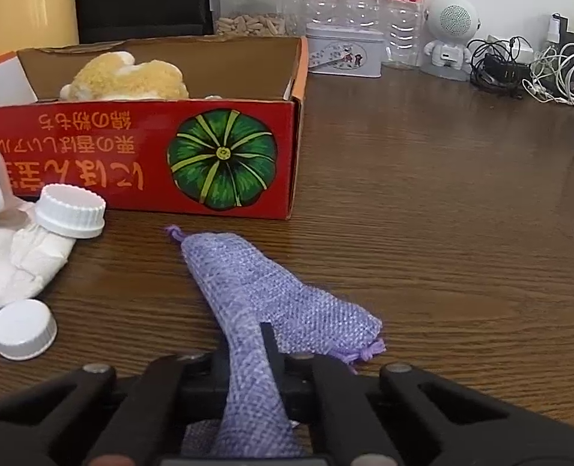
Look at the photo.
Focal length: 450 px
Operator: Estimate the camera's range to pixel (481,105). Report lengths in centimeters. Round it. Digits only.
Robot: 50
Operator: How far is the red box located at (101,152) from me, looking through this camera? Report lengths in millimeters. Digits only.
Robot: 232
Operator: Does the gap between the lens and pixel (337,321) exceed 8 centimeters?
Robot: Yes.
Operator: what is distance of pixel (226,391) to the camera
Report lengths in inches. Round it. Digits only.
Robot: 4
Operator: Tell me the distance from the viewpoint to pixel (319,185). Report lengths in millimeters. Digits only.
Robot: 297
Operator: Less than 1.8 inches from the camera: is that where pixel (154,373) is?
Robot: No.
